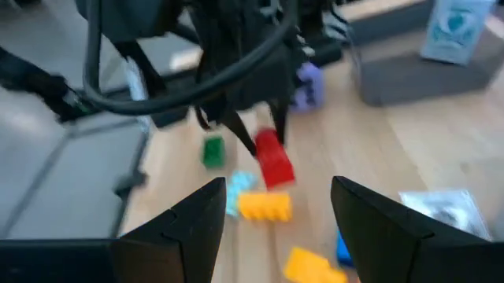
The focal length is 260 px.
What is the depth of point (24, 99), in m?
2.984
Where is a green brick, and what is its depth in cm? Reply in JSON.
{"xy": [214, 150], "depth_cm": 40.4}
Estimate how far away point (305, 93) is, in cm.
40.2
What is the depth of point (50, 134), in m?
2.323
